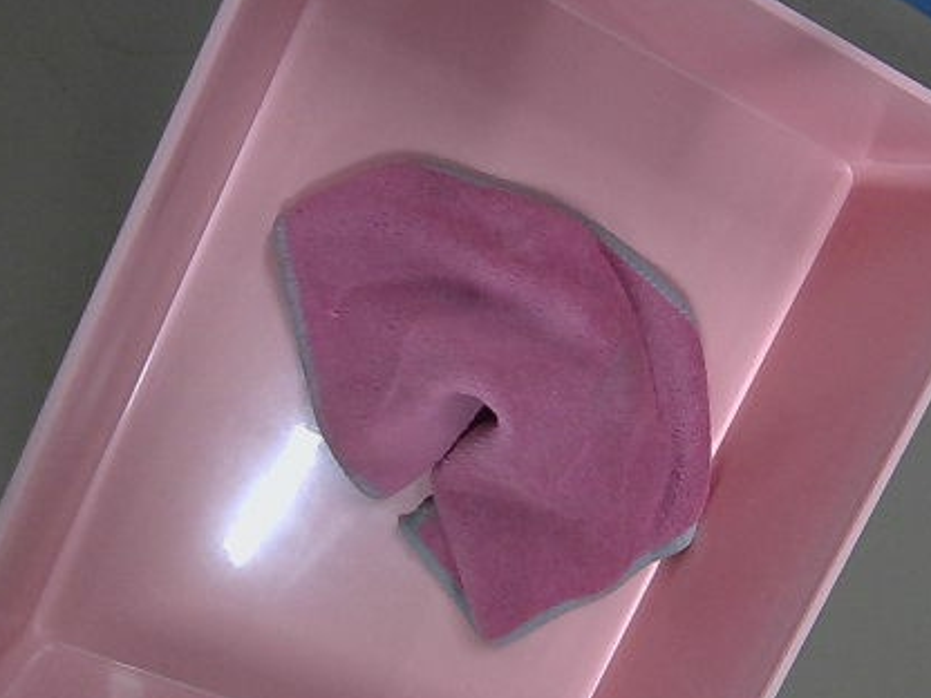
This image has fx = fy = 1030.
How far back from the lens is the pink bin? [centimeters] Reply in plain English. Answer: Estimated at 41.0 cm.
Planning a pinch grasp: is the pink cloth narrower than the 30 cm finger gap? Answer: Yes
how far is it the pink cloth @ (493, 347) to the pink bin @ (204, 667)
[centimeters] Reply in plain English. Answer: Approximately 18.3 cm.
